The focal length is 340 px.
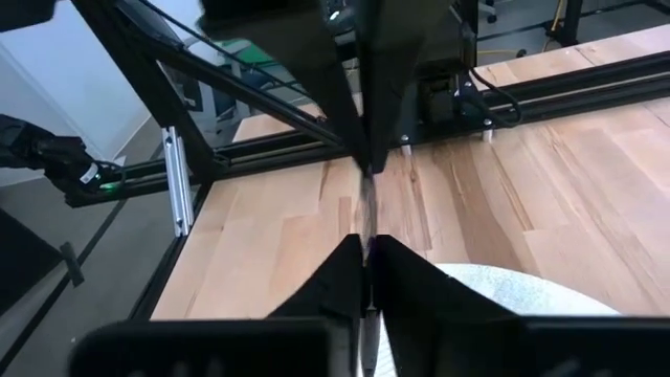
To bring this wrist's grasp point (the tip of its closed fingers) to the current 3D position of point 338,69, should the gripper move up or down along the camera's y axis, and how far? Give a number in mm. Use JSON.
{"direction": "up", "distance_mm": 55}

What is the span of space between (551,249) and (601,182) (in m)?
0.11

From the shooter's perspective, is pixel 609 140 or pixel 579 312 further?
pixel 609 140

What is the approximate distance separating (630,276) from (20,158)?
77.7 cm

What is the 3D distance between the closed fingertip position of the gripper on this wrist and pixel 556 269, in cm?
26.2

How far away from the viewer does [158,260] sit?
43.8 centimetres

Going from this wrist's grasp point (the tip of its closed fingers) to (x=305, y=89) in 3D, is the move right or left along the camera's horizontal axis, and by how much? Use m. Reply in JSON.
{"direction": "left", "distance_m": 0.021}

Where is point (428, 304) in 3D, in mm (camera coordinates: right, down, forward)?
(16, 21, 61)

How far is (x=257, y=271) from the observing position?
0.38 m

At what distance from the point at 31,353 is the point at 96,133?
5.926 feet

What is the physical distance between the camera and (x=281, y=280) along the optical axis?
365 millimetres

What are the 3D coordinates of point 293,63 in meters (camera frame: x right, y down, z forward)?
(-0.013, -0.037, 0.097)

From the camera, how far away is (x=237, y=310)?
0.35 meters

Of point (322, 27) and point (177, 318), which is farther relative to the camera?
point (177, 318)

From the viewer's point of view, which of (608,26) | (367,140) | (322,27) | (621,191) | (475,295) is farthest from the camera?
(608,26)

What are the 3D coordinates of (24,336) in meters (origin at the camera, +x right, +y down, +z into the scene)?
(-1.463, 0.676, 1.547)

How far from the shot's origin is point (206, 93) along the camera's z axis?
5.800 ft

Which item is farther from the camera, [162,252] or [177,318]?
[162,252]

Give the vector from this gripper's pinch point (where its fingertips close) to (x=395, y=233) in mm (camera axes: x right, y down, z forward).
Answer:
(50, 28, 262)

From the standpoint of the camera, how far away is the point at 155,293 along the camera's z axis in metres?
0.40

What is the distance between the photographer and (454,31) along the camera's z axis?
357mm

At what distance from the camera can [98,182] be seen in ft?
1.94

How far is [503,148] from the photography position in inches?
16.73

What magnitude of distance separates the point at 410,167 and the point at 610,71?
308 mm

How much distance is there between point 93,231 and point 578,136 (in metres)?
2.47

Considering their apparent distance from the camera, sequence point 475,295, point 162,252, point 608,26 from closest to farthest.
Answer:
point 475,295, point 162,252, point 608,26

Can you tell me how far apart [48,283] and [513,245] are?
7.599 feet
